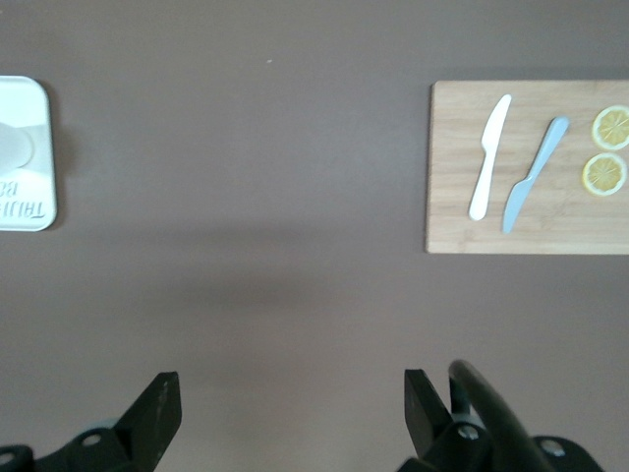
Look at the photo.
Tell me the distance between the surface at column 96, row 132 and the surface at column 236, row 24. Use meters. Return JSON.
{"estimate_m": 0.255}
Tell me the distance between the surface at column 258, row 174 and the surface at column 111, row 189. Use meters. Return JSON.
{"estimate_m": 0.222}
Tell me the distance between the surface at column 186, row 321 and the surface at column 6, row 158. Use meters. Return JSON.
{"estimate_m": 0.355}
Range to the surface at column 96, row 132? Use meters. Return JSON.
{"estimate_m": 0.550}
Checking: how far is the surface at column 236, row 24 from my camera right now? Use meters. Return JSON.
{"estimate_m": 0.525}
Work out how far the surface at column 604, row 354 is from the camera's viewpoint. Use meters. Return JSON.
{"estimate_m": 0.573}
